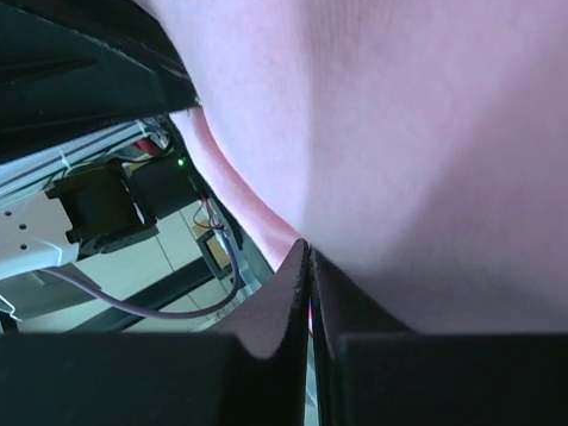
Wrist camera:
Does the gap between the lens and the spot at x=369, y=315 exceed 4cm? Yes
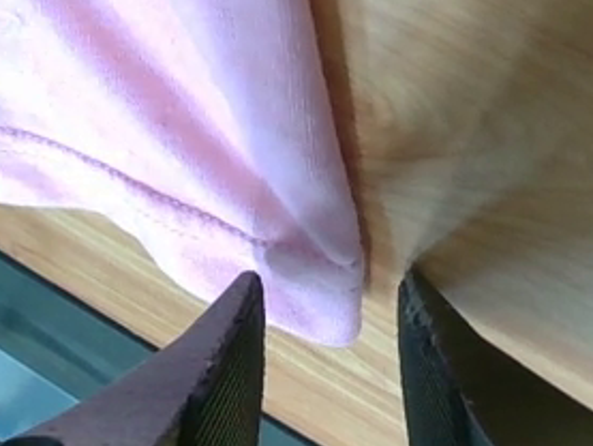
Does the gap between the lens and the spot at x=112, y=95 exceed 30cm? No
